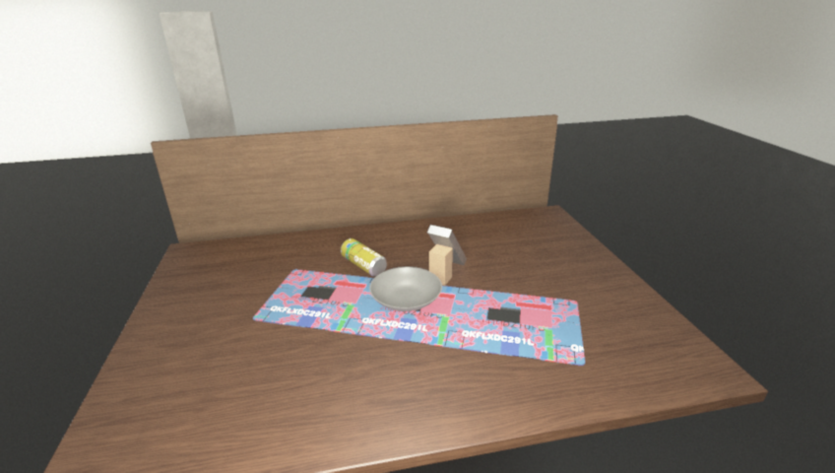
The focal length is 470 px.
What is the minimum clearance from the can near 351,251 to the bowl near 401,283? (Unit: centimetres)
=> About 3.7 cm.
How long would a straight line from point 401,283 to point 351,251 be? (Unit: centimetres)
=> About 16.5 cm.
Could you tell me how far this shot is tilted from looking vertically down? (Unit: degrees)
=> About 62°.
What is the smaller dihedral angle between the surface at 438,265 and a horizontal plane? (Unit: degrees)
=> About 90°.
